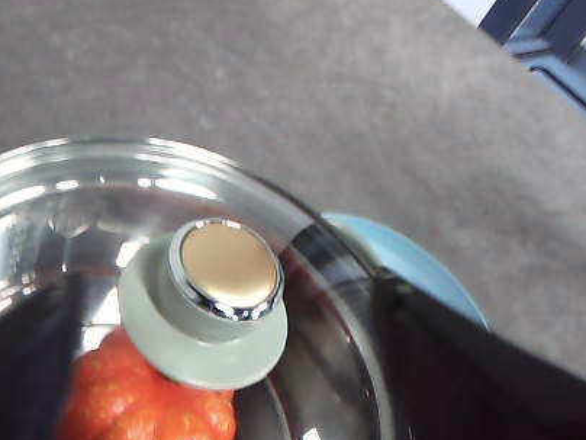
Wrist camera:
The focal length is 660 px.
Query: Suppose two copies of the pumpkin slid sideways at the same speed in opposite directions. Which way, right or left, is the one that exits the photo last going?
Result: Right
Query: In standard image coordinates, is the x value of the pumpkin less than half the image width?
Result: Yes
